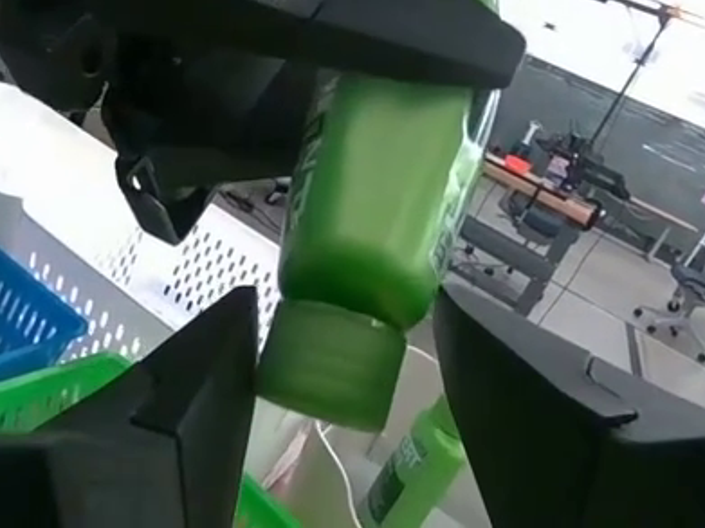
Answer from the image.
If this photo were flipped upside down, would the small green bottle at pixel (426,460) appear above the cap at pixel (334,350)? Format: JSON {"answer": "yes"}
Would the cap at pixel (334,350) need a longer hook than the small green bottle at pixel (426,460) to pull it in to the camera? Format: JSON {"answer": "no"}
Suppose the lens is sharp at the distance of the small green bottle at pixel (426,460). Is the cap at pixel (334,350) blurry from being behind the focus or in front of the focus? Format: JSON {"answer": "in front of the focus"}
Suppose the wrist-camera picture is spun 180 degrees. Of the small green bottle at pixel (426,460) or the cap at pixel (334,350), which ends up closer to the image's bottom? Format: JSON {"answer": "the cap"}
